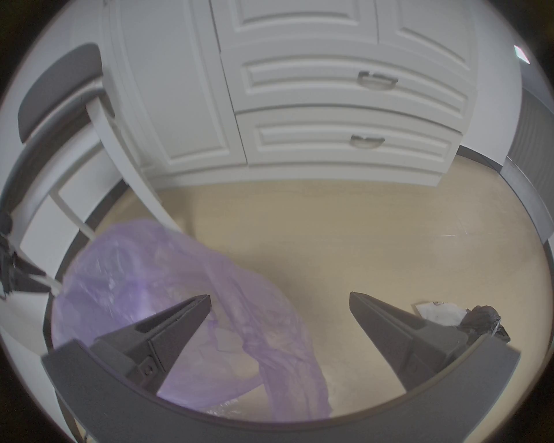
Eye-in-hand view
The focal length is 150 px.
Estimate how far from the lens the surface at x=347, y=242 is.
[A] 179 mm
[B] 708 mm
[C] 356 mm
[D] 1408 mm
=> [C]
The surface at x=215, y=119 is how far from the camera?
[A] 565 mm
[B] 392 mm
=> [B]
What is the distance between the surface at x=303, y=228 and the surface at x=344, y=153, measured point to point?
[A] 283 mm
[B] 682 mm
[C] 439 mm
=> [A]
